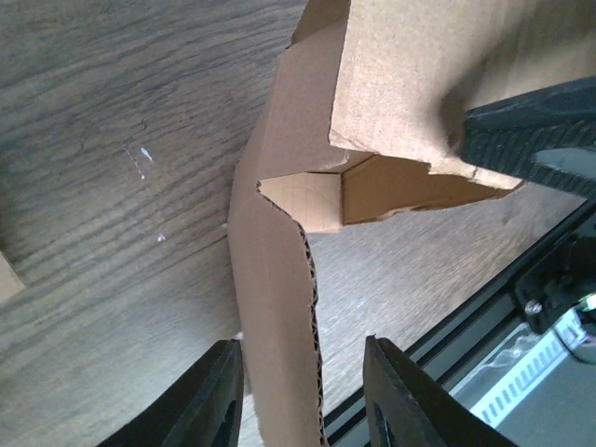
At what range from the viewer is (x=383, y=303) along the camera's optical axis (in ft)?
1.111

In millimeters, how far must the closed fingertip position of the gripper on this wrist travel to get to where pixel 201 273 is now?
204

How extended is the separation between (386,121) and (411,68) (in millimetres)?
12

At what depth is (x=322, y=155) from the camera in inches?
3.36

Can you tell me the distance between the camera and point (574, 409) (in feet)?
1.376

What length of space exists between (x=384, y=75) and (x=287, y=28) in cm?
27.7

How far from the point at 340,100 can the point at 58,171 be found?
0.249 m

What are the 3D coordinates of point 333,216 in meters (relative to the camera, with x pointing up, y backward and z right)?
(0.009, -0.308, 0.027)

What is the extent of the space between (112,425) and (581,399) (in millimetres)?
497

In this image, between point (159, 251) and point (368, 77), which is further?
point (159, 251)

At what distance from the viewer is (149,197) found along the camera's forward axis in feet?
0.891

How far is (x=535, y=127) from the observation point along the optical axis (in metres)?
0.071

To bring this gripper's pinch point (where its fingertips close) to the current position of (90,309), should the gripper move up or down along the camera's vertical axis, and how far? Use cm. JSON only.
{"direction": "down", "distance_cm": 2.4}

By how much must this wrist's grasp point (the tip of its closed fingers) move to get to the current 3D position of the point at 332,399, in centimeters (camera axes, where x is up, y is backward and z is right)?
(-11.7, -22.2, 2.7)

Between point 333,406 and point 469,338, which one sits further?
point 469,338

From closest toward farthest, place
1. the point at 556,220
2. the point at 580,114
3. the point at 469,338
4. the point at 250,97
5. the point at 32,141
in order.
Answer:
the point at 580,114 < the point at 32,141 < the point at 250,97 < the point at 469,338 < the point at 556,220

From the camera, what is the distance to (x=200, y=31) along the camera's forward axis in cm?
28.9

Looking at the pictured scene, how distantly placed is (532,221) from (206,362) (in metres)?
0.440

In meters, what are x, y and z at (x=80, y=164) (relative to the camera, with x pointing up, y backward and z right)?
(0.044, -0.256, -0.157)

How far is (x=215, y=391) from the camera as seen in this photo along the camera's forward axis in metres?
0.073

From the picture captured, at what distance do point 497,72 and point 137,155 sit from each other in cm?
25.0

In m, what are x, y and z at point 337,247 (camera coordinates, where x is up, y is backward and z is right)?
(-0.018, -0.324, 0.032)

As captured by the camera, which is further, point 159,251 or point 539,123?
point 159,251

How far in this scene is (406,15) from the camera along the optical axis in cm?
7.6

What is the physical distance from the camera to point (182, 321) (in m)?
0.276

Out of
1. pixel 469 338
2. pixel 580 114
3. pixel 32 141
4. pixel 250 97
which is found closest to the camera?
pixel 580 114

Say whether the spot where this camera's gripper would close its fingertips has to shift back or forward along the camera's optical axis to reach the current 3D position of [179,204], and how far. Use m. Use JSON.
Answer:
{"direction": "forward", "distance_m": 0.184}
